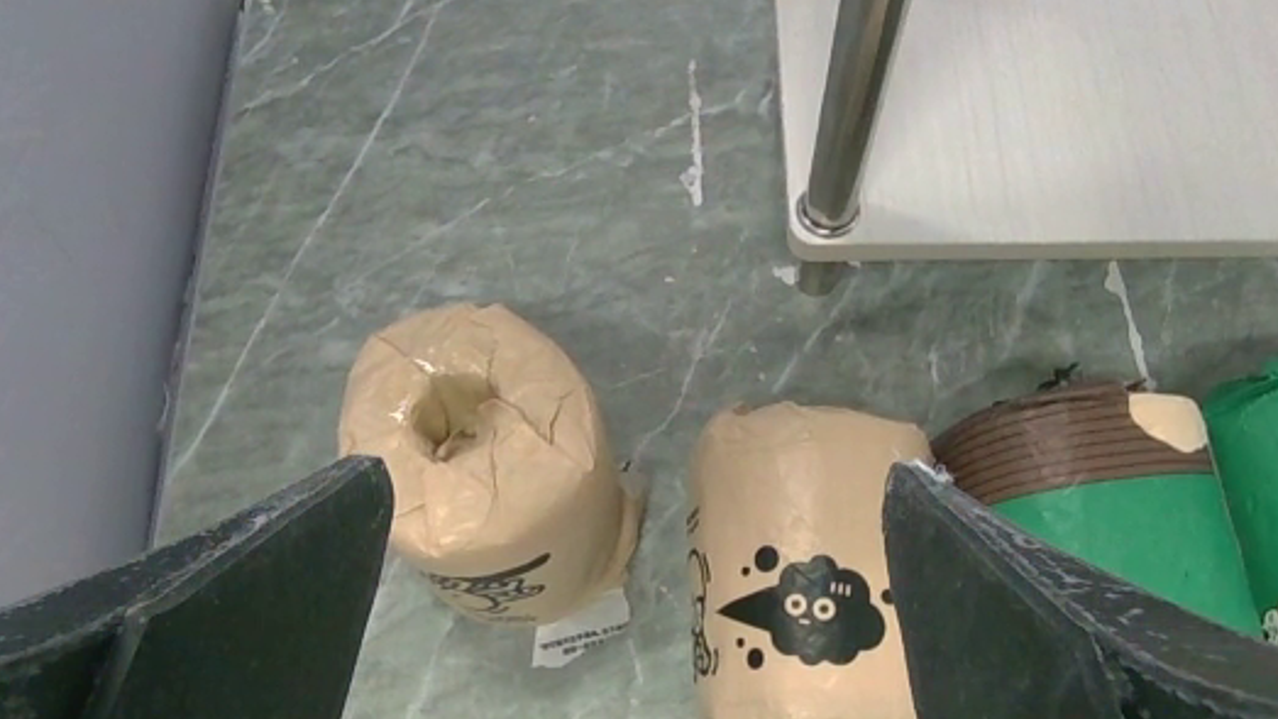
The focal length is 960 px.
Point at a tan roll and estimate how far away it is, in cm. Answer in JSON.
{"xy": [514, 514], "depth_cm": 35.2}
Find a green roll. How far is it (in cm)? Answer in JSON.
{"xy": [1095, 465], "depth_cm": 36.6}
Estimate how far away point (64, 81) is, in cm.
45.3
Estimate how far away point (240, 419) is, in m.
0.49
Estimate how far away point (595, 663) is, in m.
0.44
